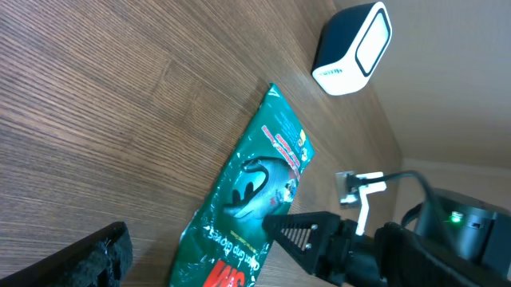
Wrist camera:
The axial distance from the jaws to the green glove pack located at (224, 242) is 12.5 cm.
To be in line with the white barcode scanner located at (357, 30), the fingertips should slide 14.1 cm to the right.
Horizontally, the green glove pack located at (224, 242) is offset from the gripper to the left.
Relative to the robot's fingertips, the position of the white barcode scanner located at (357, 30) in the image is higher.
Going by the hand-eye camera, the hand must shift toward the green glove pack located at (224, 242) down.
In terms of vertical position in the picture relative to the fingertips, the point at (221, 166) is further up.
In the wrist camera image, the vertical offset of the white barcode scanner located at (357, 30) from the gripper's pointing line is 5.7 cm up.
